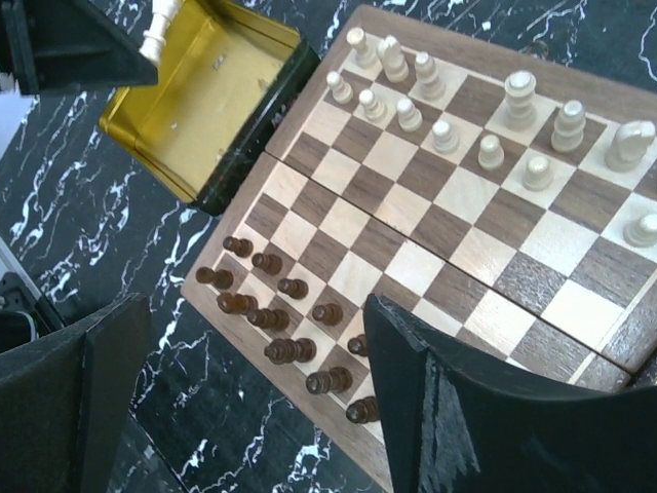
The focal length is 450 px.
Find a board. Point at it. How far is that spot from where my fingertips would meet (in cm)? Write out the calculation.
Where the fingertips would meet: at (253, 304), depth ~ 14.9 cm
Board: at (338, 210), depth ~ 33.3 cm
Forward = object depth - fingertip depth = 33.3 - 14.9 = 18.4 cm
Right of the fingertips ~ 5.4 cm
Down from the fingertips ~ -4.8 cm
Straight-line distance = sqrt(forward**2 + right**2 + down**2) = sqrt(18.4**2 + 5.4**2 + (-4.8)**2) = 19.8 cm
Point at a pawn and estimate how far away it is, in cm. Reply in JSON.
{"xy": [411, 118], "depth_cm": 30.8}
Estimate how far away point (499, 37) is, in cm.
32.6
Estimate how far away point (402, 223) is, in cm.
30.7
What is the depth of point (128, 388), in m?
0.136
